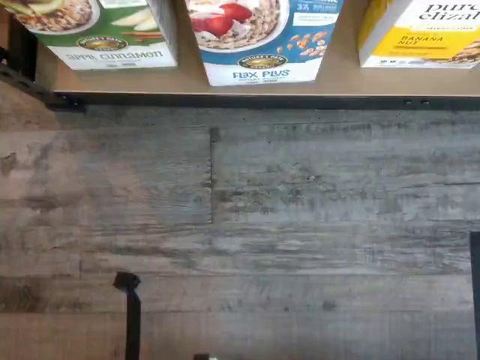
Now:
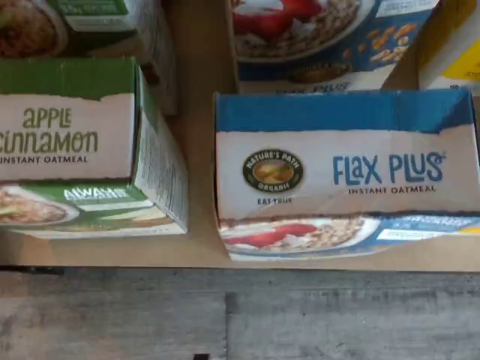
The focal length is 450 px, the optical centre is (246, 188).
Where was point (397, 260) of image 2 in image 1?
[334, 87]
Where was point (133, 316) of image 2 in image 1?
[140, 144]
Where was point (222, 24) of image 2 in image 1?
out of view
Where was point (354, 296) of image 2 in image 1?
[307, 129]
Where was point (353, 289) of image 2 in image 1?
[307, 123]
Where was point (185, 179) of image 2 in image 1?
[174, 21]
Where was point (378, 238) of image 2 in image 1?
[294, 24]
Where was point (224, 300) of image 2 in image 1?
[209, 132]
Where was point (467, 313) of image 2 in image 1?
[394, 141]
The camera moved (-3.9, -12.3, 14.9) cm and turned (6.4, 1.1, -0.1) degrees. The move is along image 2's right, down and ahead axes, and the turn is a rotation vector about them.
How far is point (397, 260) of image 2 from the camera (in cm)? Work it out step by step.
In image 1: (334, 87)
Lens distortion: small
Corrected for the turn = (334, 87) rotated by (-6.4, -1.1, 0.1) degrees = (324, 139)
Shift in y = 139 - 260 = -121 px
Pixels from centre = 139 - 188 = -49 px
Depth = (focal length · move down - pixels from centre · move ahead) / shift = (450 · (-12.3) - (-49) · 14.9) / (-121) = (-5535 - (-730.1)) / (-121) = -4804.9 / (-121) = 39.7 cm
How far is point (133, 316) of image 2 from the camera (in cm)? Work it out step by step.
In image 1: (140, 144)
Lens distortion: small
Corrected for the turn = (140, 144) rotated by (-6.4, -1.1, 0.1) degrees = (131, 194)
Shift in y = 194 - 316 = -122 px
Pixels from centre = 194 - 188 = 6 px
Depth = (focal length · move down - pixels from centre · move ahead) / shift = (450 · (-12.3) - 6 · 14.9) / (-122) = (-5535 - 89.4) / (-122) = -5624.4 / (-122) = 46.1 cm
